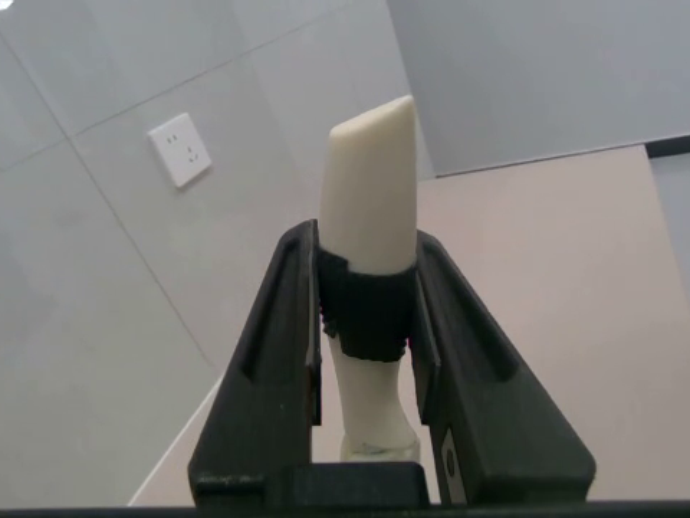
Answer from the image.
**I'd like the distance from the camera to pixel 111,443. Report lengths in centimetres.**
~57.8 cm

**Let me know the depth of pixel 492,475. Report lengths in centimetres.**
~6.1 cm

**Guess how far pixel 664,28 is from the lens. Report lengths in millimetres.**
~1817 mm

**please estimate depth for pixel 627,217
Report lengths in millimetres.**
~807 mm

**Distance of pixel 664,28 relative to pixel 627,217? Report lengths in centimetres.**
~148.9 cm

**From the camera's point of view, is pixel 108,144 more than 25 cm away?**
yes

